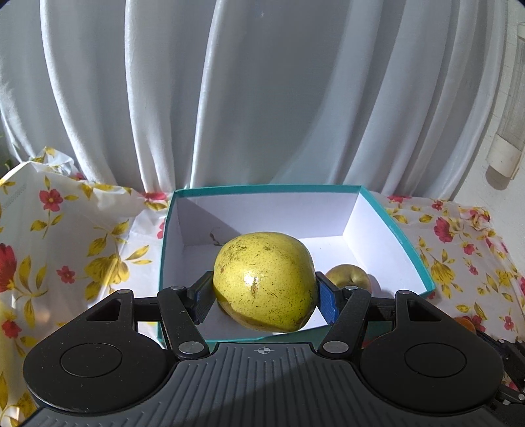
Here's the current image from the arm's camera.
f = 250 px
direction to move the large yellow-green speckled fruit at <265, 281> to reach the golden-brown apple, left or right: right
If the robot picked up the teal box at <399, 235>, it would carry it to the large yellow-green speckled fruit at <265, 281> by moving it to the left in the frame.
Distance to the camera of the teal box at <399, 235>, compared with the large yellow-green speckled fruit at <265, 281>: farther.
